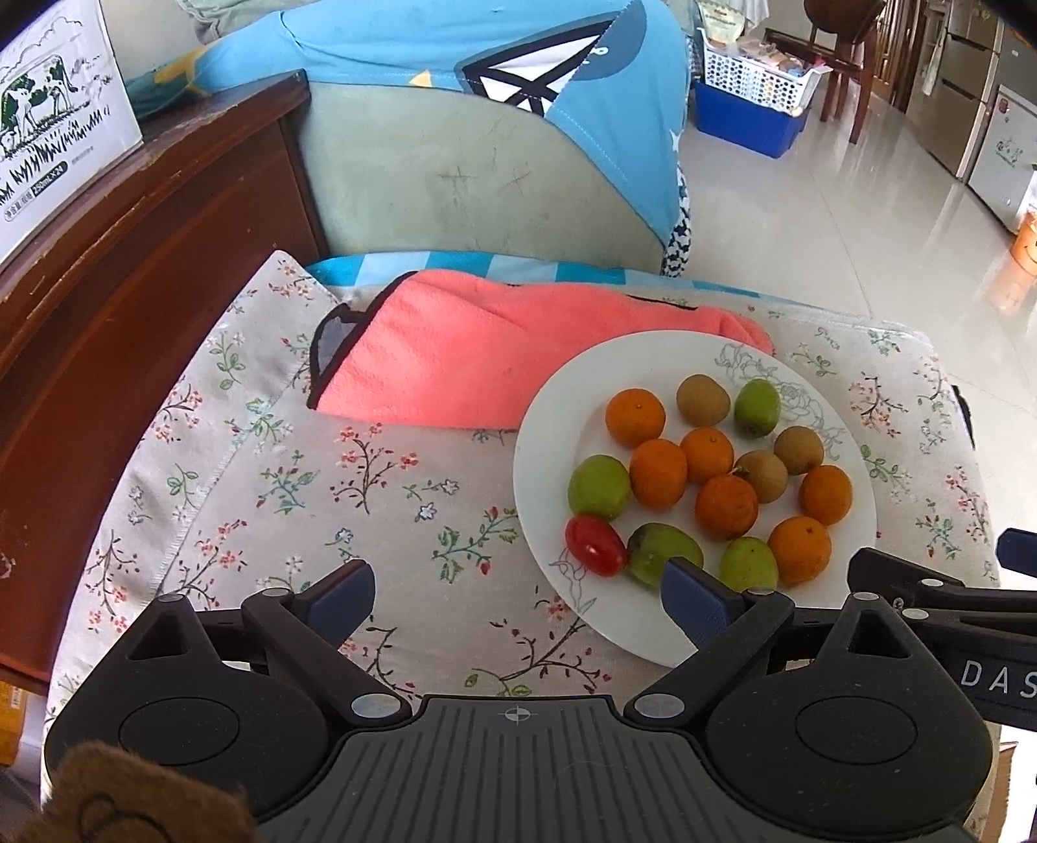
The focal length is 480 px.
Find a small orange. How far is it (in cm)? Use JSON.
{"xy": [656, 463], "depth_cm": 22.5}
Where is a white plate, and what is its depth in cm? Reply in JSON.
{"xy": [563, 425], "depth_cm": 25.9}
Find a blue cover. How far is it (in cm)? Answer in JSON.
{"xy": [603, 69], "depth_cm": 24.5}
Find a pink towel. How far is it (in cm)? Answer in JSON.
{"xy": [448, 349], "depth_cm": 27.9}
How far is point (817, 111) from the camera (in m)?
1.734
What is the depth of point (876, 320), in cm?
32.9
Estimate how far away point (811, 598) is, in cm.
19.8
